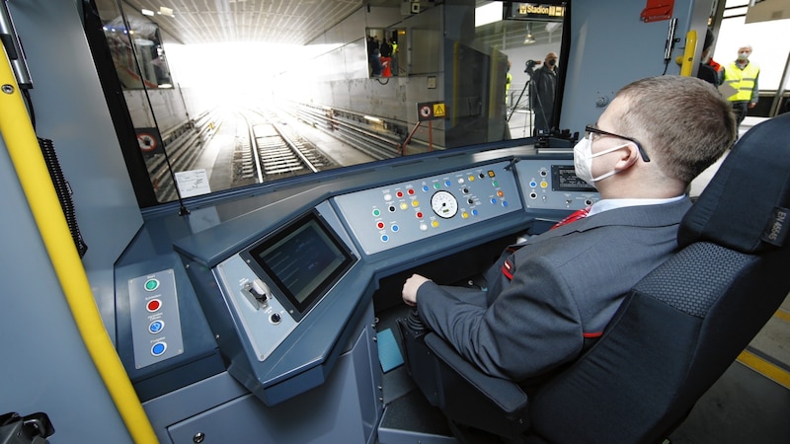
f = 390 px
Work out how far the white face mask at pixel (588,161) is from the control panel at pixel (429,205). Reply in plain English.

Around 56.5cm.

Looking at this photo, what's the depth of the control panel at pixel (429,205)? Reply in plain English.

Depth: 135.8cm.

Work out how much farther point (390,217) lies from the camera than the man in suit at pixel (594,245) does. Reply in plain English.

56.4cm more distance.

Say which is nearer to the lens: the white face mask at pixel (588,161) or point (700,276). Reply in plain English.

That would be point (700,276).

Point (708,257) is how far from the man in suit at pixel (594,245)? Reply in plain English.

Close to 16.5cm.

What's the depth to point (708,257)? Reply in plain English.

Estimated at 59.6cm.

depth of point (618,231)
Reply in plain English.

The depth is 73.1cm.

